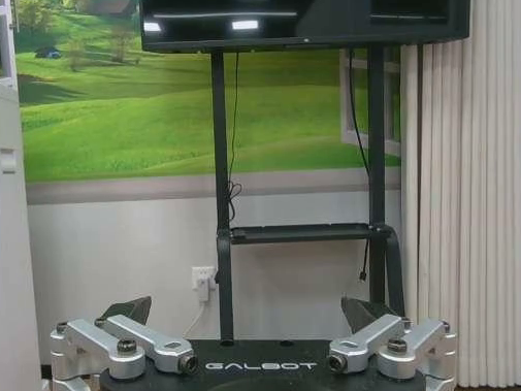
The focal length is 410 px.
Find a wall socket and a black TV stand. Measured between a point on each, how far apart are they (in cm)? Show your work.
Wall socket: at (203, 284), depth ≈ 148.9 cm
Black TV stand: at (380, 232), depth ≈ 122.6 cm
Difference in the image plane ≈ 58.7 cm
Depth difference = 148.9 - 122.6 = 26.3 cm
Total distance = √(difference in the image plane² + depth difference²) = √(58.7² + 26.3²) = 64.3 cm
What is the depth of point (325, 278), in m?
1.504
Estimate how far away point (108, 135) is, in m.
1.479
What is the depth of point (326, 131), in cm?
144.9
